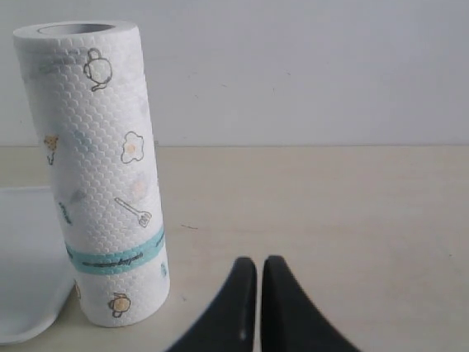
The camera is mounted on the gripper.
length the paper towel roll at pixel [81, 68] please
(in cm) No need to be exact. ~26 cm
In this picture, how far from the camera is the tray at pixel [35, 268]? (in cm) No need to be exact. ~43 cm
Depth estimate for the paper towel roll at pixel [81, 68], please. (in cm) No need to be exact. ~26 cm
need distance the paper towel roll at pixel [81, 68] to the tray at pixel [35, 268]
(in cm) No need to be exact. ~27 cm
